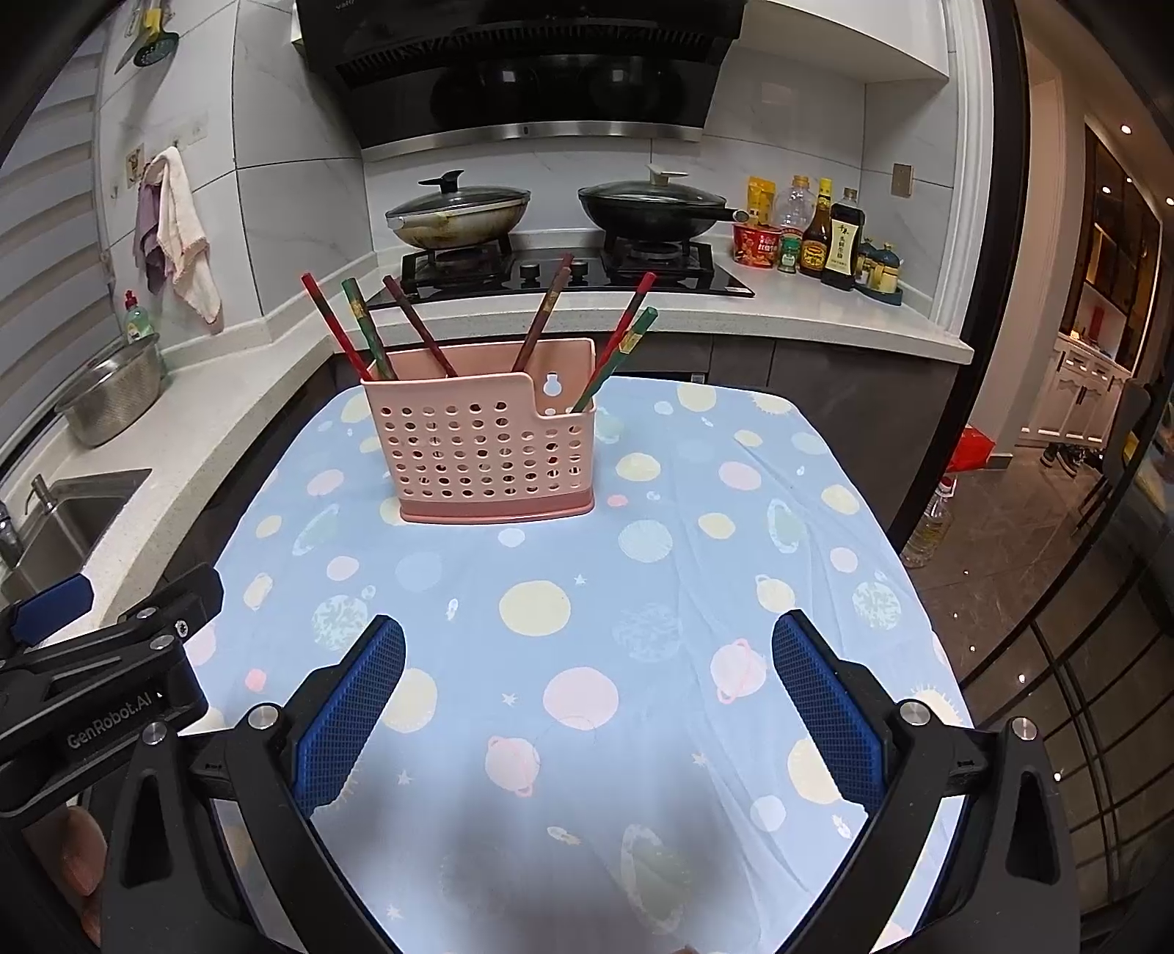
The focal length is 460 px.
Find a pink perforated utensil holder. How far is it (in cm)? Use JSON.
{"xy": [486, 445], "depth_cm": 35.5}
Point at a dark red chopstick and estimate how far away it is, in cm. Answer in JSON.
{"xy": [389, 282], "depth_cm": 31.3}
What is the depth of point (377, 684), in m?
0.084
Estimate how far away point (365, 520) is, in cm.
39.9
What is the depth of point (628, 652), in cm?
30.6
